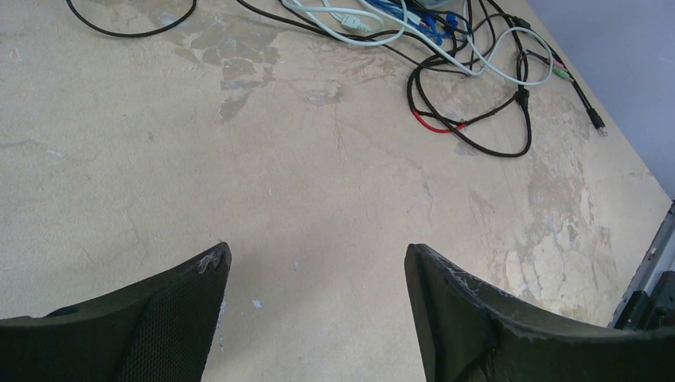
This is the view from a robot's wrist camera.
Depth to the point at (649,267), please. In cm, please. 44.2 cm, roughly.
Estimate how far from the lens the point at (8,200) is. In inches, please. 7.5 in.
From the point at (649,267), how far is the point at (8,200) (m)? That's roughly 0.647 m.
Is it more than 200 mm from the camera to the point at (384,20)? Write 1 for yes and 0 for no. 1
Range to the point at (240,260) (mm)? Approximately 233 mm.
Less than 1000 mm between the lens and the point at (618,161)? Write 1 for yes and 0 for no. 1
